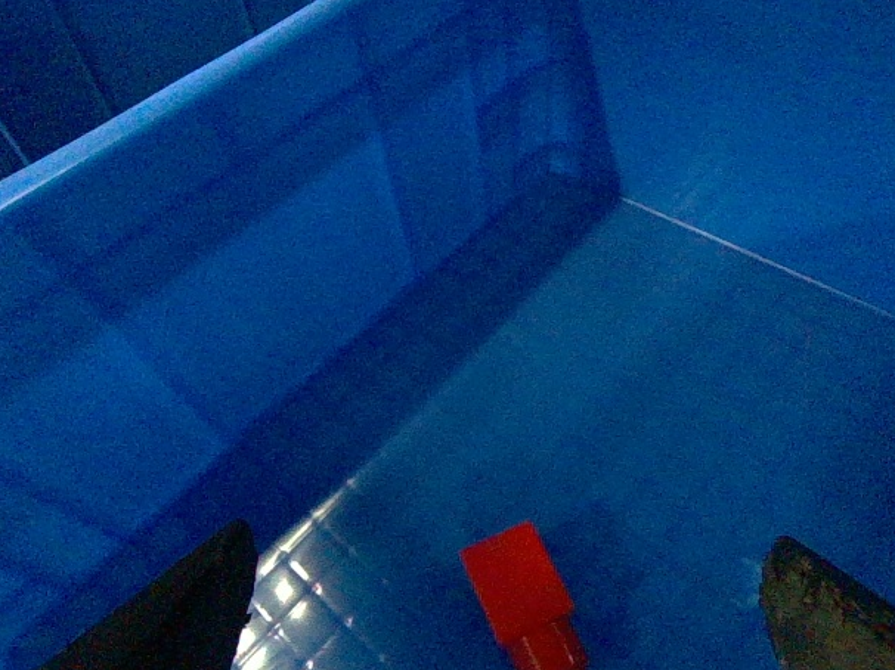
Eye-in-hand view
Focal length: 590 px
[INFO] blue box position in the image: 194,338
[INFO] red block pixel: 520,604
